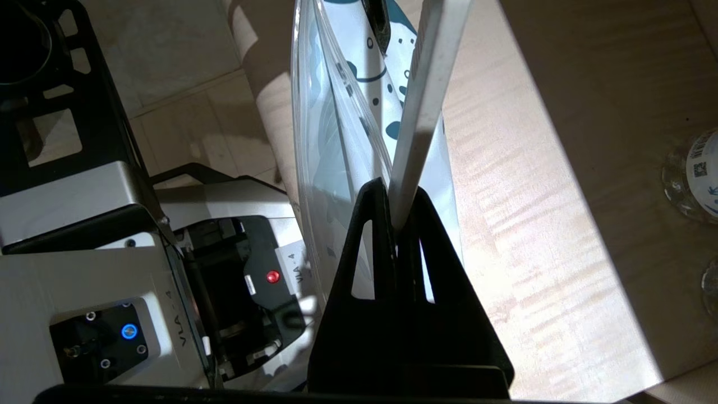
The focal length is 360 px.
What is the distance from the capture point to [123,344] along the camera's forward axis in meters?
0.381

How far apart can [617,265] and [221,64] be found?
1.082m

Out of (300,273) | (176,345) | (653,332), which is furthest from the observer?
(300,273)

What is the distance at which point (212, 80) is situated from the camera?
104.6 centimetres

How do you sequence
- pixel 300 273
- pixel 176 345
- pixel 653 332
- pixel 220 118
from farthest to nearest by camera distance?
pixel 220 118 > pixel 300 273 > pixel 176 345 > pixel 653 332

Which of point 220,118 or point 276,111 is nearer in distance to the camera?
point 276,111

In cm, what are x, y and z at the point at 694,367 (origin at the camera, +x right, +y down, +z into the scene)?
(23.4, 11.5, 24.8)

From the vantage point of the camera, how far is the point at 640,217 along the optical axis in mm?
263

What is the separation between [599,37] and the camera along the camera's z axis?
28.5 centimetres

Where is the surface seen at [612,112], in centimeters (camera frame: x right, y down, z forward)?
(19.6, -6.9, 27.5)

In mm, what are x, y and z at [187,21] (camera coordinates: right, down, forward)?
(-507, -537, 1072)

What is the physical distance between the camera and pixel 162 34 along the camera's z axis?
1.068 metres

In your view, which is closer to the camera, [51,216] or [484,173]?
[484,173]

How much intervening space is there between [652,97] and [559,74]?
0.245 feet

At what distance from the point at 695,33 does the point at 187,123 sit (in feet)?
3.497

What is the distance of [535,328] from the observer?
25.0 centimetres

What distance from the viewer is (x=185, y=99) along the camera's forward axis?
1.041 meters

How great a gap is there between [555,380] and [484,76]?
8.84 inches

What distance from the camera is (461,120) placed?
270 mm

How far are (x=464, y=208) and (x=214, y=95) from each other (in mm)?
971

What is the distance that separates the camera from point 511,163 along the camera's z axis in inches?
10.51

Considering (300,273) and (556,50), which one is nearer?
(556,50)

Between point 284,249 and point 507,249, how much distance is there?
51.4cm
